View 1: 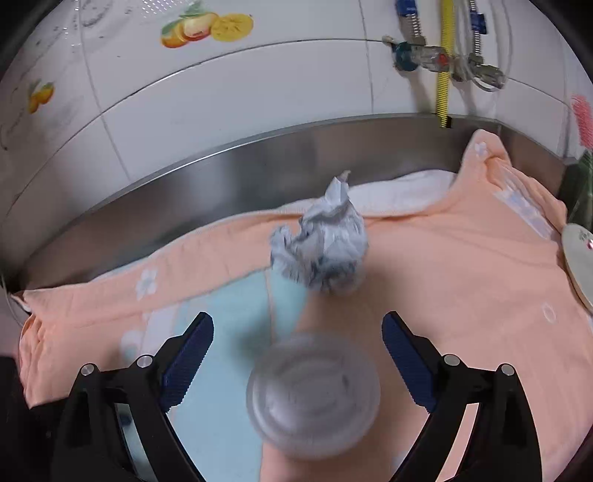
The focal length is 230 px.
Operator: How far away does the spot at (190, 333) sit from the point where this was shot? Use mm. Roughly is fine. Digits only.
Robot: 86
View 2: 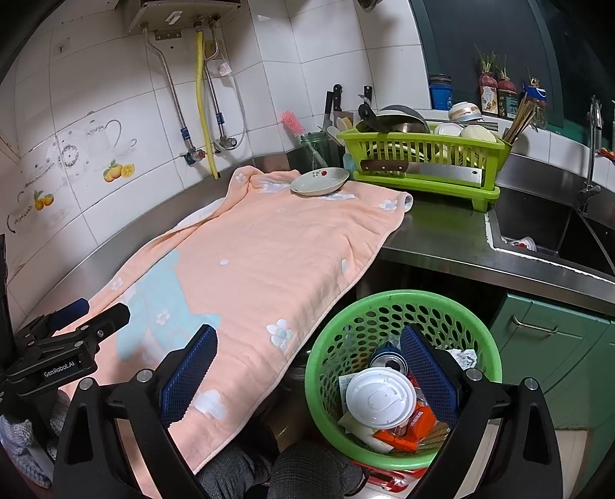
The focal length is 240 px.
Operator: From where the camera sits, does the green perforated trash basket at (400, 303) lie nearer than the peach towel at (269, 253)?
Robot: yes
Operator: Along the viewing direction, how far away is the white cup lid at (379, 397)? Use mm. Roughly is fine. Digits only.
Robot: 259
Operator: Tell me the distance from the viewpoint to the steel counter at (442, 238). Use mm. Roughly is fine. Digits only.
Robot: 403
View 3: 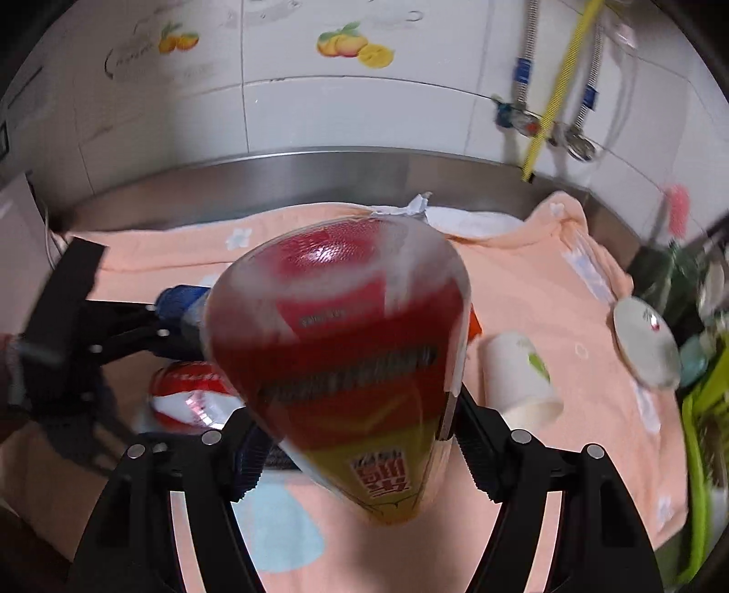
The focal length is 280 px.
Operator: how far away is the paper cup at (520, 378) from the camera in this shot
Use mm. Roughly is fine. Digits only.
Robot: 190
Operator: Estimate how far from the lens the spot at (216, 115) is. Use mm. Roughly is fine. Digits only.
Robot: 278
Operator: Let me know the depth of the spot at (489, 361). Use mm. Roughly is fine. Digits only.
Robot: 227
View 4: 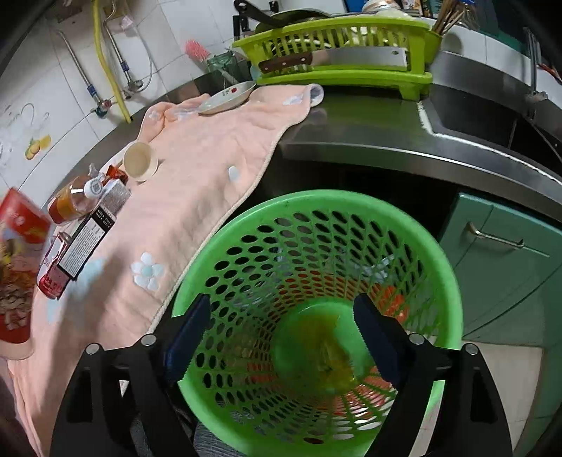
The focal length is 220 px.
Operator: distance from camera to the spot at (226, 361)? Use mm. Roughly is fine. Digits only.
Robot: 224
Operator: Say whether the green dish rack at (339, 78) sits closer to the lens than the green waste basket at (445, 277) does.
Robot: no
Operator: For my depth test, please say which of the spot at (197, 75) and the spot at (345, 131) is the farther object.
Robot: spot at (197, 75)
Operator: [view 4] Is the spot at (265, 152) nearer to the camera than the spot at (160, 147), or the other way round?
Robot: spot at (265, 152)
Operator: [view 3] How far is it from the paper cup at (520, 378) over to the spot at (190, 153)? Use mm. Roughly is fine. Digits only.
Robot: 492
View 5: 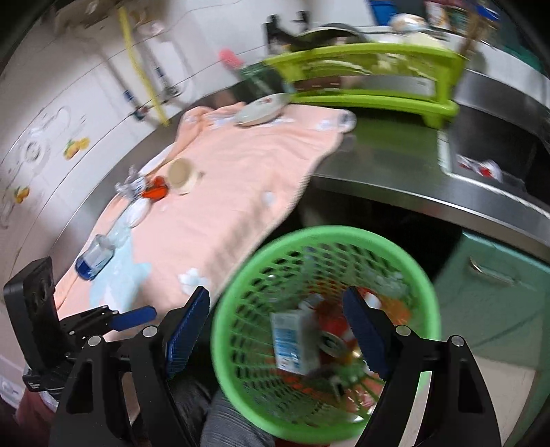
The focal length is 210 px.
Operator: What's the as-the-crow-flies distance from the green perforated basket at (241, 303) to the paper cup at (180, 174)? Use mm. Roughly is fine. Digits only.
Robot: 288
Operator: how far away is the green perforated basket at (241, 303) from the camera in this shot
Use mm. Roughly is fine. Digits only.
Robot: 279
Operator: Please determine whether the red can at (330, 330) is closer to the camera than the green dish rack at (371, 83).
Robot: yes
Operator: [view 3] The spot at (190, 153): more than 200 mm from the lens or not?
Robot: yes
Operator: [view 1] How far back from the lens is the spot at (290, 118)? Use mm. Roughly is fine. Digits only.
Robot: 236
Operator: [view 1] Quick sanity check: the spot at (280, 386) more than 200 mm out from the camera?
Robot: no
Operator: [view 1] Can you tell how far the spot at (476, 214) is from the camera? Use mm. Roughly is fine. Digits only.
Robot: 249
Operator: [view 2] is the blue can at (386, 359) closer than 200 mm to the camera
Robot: no
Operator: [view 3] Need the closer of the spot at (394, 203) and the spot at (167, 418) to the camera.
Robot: spot at (167, 418)
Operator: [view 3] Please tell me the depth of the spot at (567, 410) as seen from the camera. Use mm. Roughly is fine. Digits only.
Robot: 229
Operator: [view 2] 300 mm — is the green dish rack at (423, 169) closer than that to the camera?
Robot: no
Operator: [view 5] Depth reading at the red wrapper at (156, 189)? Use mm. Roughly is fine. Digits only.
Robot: 426
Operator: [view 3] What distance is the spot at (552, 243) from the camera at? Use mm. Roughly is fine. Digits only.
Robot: 436
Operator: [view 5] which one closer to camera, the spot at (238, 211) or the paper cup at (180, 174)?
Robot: spot at (238, 211)
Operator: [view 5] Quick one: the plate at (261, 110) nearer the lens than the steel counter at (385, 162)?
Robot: no
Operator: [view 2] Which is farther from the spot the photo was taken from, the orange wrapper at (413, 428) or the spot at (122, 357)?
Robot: spot at (122, 357)
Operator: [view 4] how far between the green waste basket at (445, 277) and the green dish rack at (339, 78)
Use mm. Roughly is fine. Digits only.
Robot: 397
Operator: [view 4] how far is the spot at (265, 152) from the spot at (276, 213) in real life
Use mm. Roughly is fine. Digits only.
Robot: 103
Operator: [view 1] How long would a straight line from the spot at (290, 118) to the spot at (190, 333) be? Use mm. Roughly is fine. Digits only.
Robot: 246
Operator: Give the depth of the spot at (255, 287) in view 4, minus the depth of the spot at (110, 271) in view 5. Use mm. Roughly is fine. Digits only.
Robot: -60
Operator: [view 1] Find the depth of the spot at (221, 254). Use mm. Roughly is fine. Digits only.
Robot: 249
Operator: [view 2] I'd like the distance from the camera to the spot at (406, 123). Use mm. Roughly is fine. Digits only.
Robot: 497
